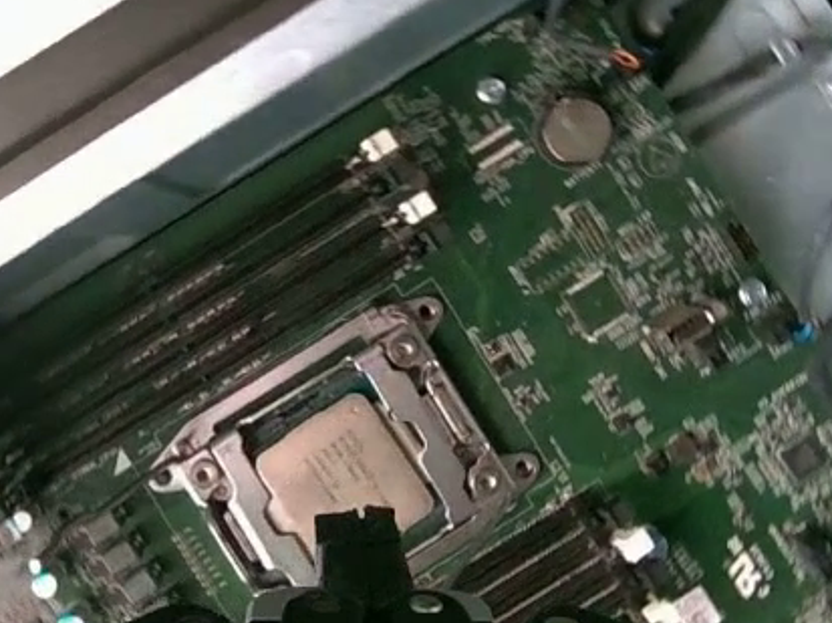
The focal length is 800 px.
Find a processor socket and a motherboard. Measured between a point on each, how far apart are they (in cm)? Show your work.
Processor socket: at (357, 422), depth ≈ 23.4 cm
Motherboard: at (486, 315), depth ≈ 24.3 cm
Offset across the image ≈ 5.0 cm
Depth offset = 24.3 − 23.4 = 0.9 cm
Distance = √(offset across the image² + depth offset²) = √(5.0² + 0.9²) = 5.1 cm
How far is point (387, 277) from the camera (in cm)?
24.2
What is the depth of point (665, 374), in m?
0.243
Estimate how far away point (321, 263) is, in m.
0.239
